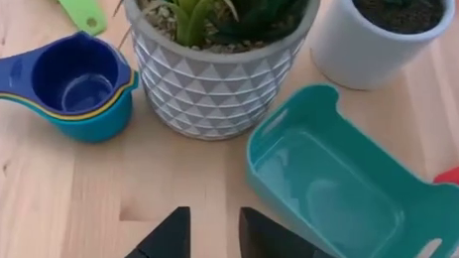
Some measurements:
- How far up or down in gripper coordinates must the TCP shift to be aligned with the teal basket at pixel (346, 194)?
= 2.6 in down
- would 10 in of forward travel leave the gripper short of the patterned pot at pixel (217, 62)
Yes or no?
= No
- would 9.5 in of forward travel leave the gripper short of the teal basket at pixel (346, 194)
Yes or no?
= No
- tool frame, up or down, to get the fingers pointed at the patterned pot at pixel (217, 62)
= Up
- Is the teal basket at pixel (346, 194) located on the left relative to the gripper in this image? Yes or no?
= No
